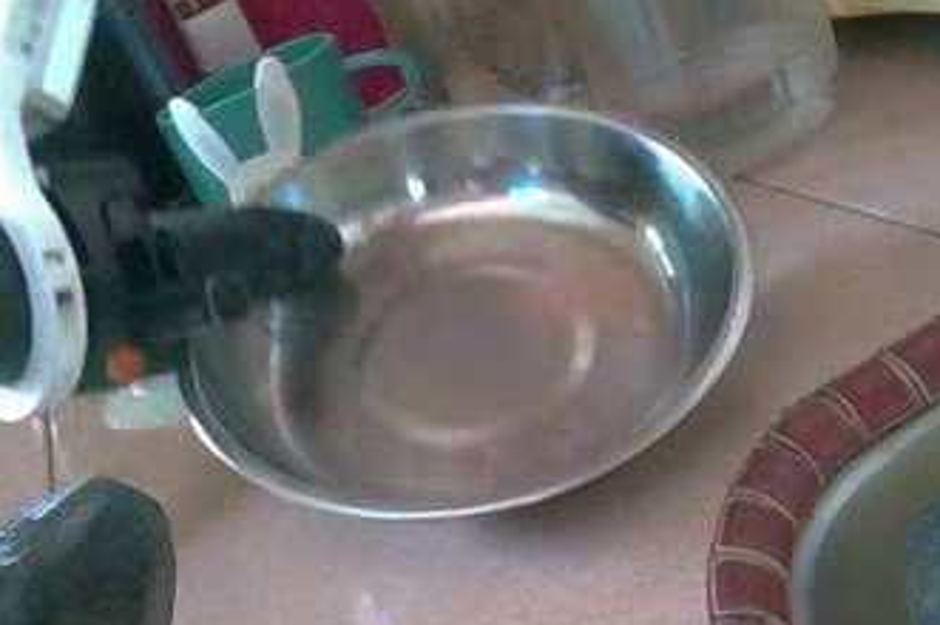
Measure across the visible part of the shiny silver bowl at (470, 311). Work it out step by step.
Actual size ≈ 15.0 cm
Edges: (227, 328), (751, 293)
Size in the image = √((751 - 227)² + (328 - 293)²) = 525 px
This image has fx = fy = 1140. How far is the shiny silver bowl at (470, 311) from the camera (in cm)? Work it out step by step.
Depth = focal length · actual size / size in the image = 1140 · 15.0 / 525 = 32.6 cm
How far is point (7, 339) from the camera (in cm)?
28.3
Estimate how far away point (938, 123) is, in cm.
39.4
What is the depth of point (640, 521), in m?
0.282
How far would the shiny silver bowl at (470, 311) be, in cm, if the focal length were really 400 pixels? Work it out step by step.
Depth = focal length · actual size / size in the image = 400 · 15.0 / 525 = 11.4 cm
